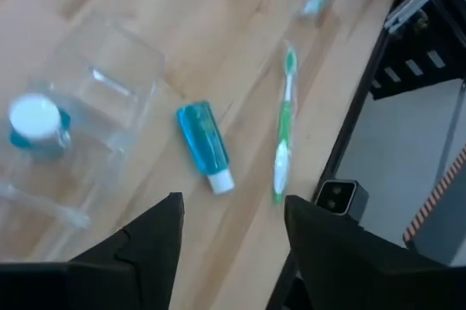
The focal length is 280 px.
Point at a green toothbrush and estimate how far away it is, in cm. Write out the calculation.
Location: (284, 154)
Edges: (278, 204), (294, 49)
Apparent size = √((294 - 278)² + (204 - 49)²) = 156 px
Real size ≈ 18.4 cm
Depth = focal length × real size / apparent size = 280 × 18.4 / 156 = 33.0 cm
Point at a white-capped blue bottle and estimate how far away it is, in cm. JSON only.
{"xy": [36, 120], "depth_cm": 15.2}
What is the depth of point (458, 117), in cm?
207.6
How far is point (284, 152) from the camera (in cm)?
31.8
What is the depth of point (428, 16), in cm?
50.2
